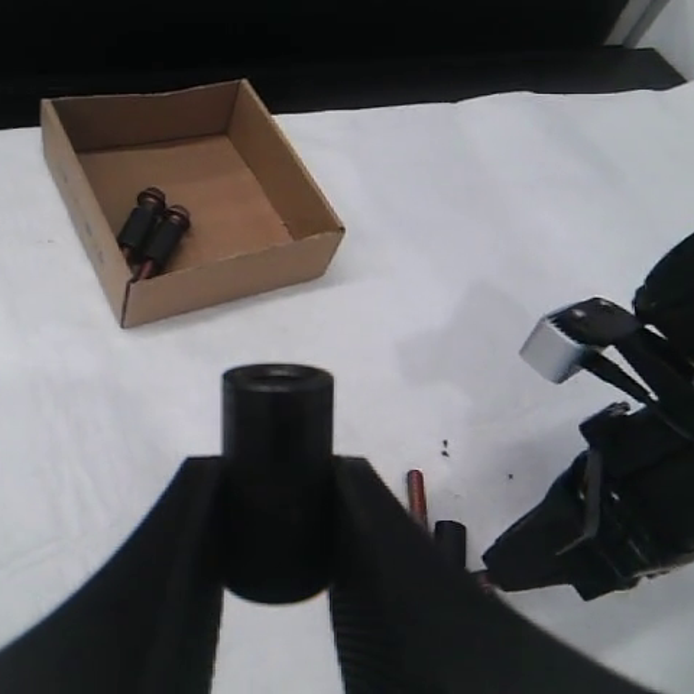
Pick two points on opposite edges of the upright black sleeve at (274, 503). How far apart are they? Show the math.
Actual size ≈ 3.7 cm
Edge pixels: (274, 363), (274, 603)
Size in pixels = 603 - 363 = 240 px
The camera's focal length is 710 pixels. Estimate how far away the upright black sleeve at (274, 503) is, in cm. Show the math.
Distance from the camera = focal length × actual size / size in pixels = 710 × 3.7 / 240 = 10.9 cm
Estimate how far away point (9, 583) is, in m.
0.336
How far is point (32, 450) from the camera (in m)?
0.373
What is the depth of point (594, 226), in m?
0.599
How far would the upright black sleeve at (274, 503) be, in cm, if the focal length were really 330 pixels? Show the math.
Distance from the camera = focal length × actual size / size in pixels = 330 × 3.7 / 240 = 5.1 cm
